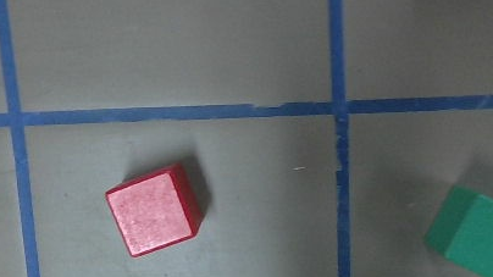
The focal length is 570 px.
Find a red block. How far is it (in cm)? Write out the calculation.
Position in the image: (156, 211)
Edge pixels: (142, 177), (169, 245)
Size in pixels = sqrt((169 - 142)^2 + (245 - 177)^2) = 73 px
True size ≈ 4.9 cm
Distance = focal length * true size / size in pixels = 570 * 4.9 / 73 = 38.3 cm
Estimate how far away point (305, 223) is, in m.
0.427
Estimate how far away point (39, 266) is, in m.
0.436
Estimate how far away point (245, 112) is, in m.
0.412
